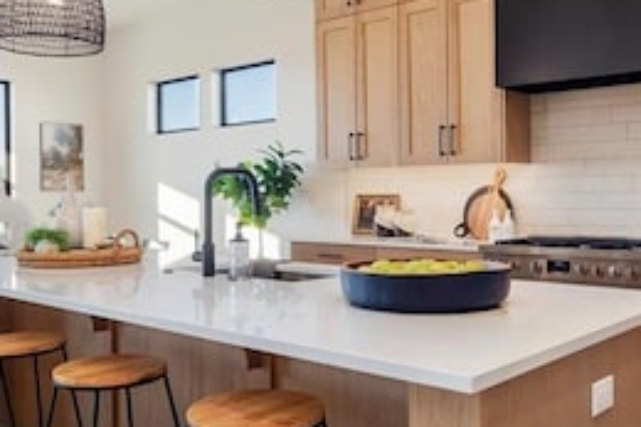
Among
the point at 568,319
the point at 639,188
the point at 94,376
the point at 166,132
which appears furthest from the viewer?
the point at 166,132

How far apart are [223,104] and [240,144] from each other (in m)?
0.49

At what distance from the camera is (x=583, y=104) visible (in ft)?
13.4

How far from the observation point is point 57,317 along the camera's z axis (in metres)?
3.03

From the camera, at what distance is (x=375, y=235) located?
493cm

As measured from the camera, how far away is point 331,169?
215 inches

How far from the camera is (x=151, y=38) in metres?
6.95

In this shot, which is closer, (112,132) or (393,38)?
(393,38)

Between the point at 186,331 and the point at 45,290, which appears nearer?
the point at 186,331

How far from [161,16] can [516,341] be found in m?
6.15

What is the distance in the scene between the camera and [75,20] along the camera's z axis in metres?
2.98

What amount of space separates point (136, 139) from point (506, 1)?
4365 millimetres

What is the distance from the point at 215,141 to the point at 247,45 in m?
0.89

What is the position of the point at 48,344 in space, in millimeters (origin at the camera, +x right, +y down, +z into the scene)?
(-953, 455, 2551)

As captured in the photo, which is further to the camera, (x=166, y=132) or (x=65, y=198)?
(x=166, y=132)

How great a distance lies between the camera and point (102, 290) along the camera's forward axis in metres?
2.26

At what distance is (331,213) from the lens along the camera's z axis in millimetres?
5485

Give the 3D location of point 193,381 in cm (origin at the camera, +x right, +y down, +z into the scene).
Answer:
(-41, 53, 233)

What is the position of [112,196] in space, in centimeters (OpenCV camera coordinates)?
(-216, -18, 752)

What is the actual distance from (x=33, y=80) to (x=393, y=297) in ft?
20.4

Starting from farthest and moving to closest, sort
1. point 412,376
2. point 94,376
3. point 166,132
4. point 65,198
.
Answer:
1. point 166,132
2. point 65,198
3. point 94,376
4. point 412,376

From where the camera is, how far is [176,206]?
6766 millimetres

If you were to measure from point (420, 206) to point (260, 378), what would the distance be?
3004mm
